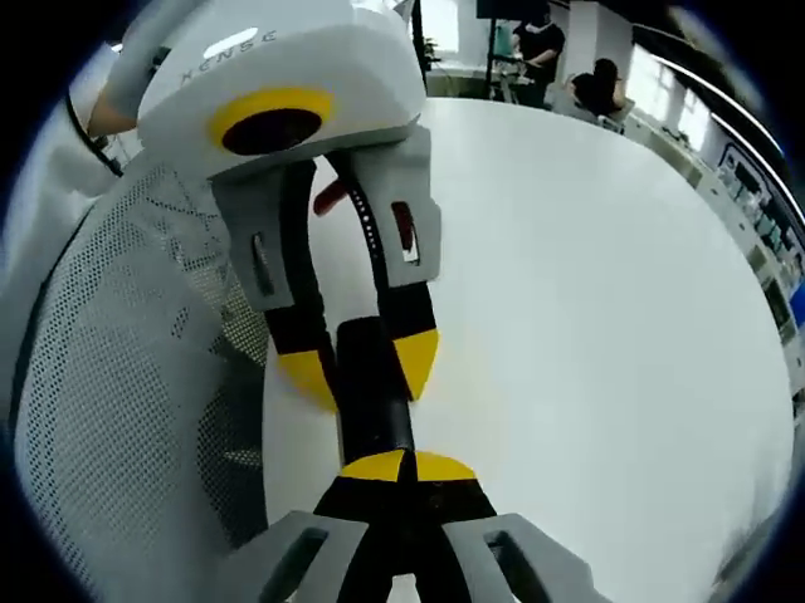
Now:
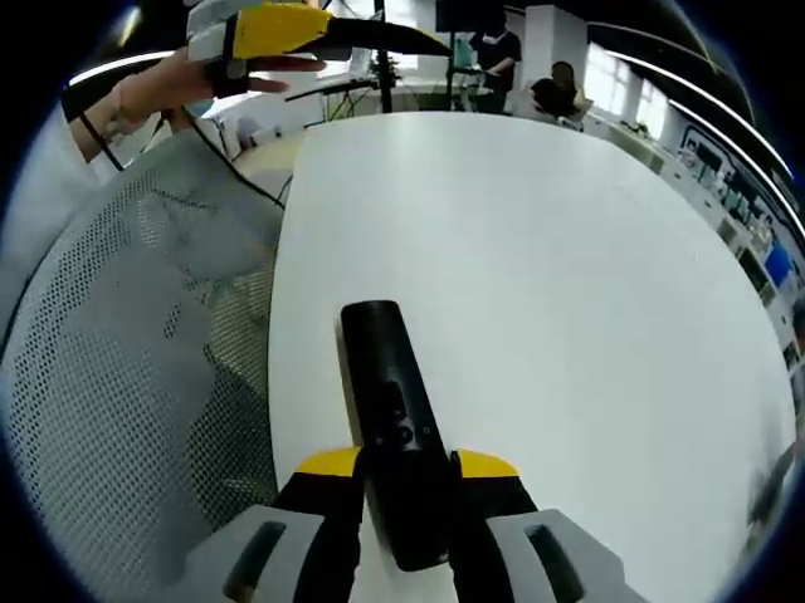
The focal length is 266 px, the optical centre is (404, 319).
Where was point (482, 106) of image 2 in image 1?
[522, 95]
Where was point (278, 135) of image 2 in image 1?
hidden
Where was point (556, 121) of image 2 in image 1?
[596, 120]
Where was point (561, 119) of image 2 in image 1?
[602, 118]
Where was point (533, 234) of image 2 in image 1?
[556, 247]
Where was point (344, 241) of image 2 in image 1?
[356, 239]
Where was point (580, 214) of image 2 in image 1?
[609, 228]
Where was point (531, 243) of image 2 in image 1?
[551, 257]
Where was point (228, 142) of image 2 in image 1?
hidden
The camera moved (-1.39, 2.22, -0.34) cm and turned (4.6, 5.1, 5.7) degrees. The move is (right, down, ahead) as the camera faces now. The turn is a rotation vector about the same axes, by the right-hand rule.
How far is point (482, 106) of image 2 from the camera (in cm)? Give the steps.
In image 1: (522, 95)
Lens distortion: too large to triangulate
Estimated depth: about 148.5 cm
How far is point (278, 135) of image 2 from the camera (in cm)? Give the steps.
In image 1: hidden, so can't triangulate
Estimated depth: about 264.8 cm
